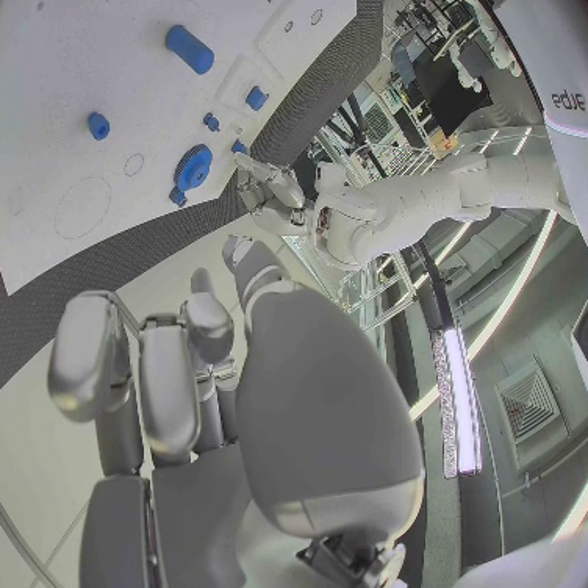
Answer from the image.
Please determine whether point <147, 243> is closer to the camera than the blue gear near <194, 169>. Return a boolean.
false

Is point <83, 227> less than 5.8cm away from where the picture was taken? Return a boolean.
false

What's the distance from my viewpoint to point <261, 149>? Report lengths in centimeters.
42.7cm

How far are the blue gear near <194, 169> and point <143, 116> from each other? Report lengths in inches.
4.4in

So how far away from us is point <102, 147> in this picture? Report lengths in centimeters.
11.4cm

